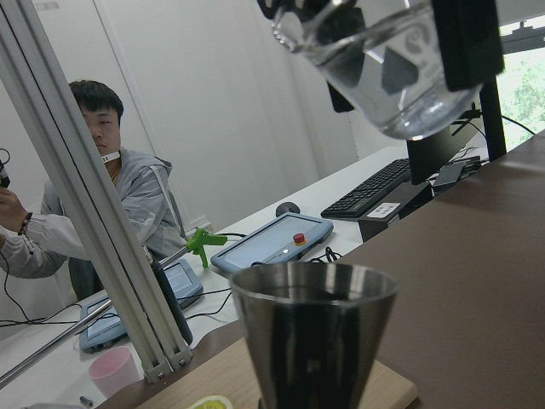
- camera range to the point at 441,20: 125 millimeters
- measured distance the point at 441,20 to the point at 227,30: 2724 millimeters
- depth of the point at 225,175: 2719 millimeters
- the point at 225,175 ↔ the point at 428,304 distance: 2266 millimeters
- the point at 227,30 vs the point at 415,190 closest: The point at 415,190
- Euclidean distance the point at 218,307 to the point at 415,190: 571 millimeters
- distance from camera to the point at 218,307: 901 millimeters
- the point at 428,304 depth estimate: 547 millimeters
